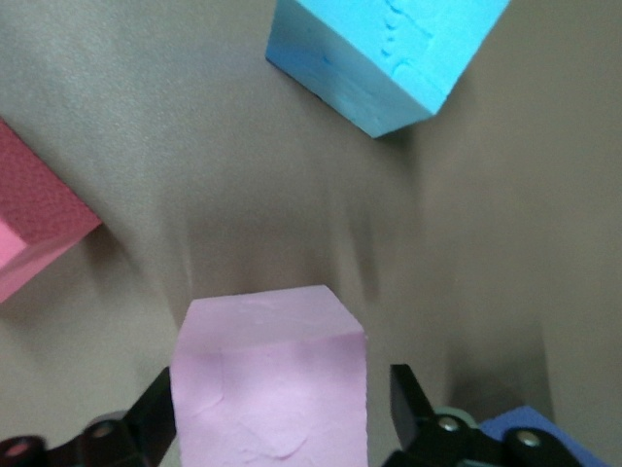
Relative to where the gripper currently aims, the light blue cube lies 32 millimetres right and 118 millimetres up.
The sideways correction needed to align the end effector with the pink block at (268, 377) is 4 millimetres left.
